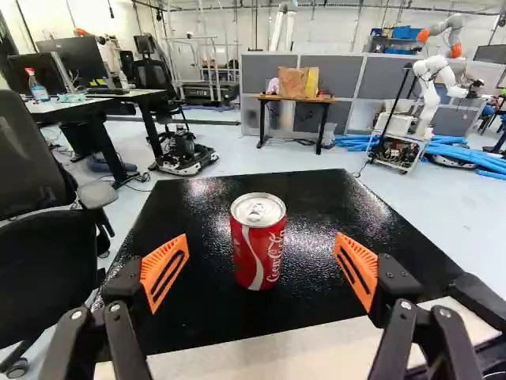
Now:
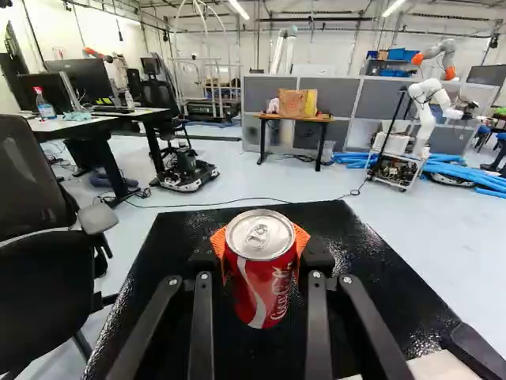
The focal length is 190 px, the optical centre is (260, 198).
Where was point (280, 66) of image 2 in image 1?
[279, 45]
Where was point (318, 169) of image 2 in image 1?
[318, 153]
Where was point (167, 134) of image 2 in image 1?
[164, 117]
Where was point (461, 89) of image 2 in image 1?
[467, 67]
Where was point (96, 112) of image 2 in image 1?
[90, 93]
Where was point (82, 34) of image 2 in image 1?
[72, 15]
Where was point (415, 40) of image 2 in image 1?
[421, 18]
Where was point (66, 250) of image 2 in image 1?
[67, 228]
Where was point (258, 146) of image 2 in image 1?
[257, 129]
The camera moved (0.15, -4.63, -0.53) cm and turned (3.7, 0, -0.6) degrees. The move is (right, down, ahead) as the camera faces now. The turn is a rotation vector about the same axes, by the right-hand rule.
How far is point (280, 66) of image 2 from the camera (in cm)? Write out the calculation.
Match in image 1: (279, 45)
Lens distortion: small
With the camera's turn undone = (279, 45) rotated by (-3.7, 0, 0.6) degrees = (280, 64)
Parallax in y = 64 - 66 = -2 px, too small to triangulate
Depth by eye: about 303.2 cm
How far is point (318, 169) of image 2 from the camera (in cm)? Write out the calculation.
Match in image 1: (318, 153)
Lens distortion: small
With the camera's turn undone = (318, 153) rotated by (-3.7, 0, 0.6) degrees = (318, 166)
Parallax in y = 166 - 169 = -3 px, too small to triangulate
Depth by eye: about 279.5 cm
